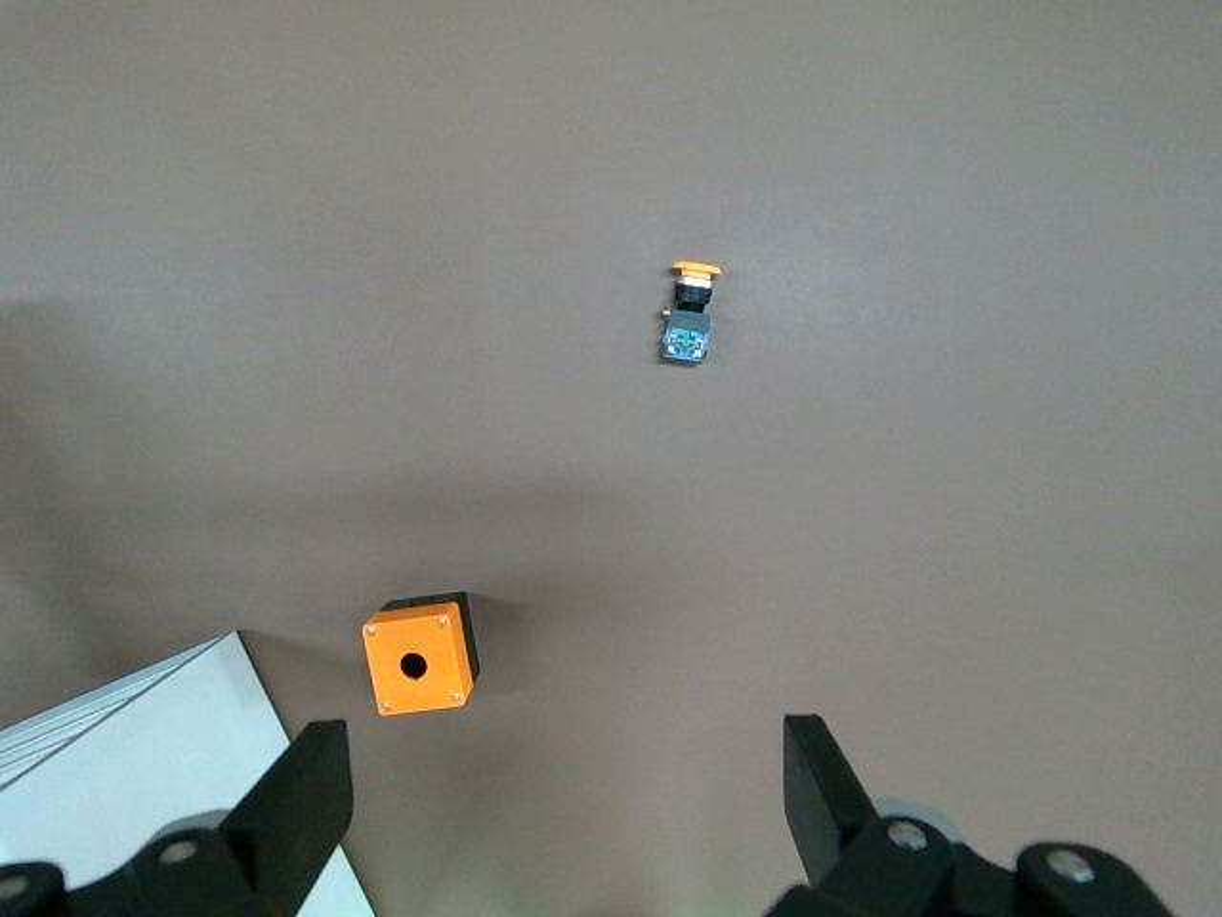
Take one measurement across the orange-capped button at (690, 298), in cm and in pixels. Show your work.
Real span ≈ 7.9 cm
Edges: (679, 361), (697, 261)
Span in pixels = sqrt((697 - 679)^2 + (361 - 261)^2) = 102 px
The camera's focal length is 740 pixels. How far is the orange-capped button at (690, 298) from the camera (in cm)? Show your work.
Depth = focal length * real span / span in pixels = 740 * 7.9 / 102 = 57.3 cm
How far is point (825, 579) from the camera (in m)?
0.635
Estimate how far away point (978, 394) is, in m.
0.611
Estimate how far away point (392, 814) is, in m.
0.675
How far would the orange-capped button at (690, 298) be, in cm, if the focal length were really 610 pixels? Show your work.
Depth = focal length * real span / span in pixels = 610 * 7.9 / 102 = 47.2 cm
